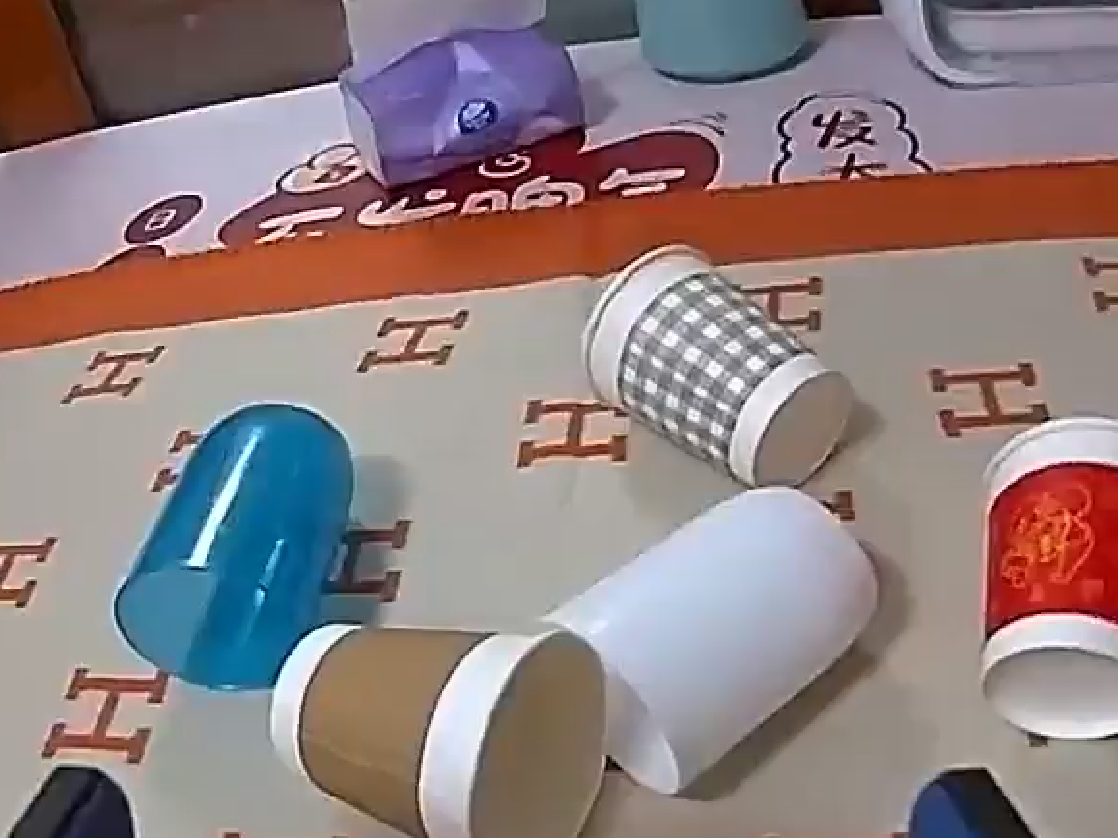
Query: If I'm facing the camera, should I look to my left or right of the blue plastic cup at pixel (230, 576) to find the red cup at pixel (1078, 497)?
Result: left
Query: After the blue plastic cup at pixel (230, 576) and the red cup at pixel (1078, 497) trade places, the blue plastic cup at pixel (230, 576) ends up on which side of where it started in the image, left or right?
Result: right
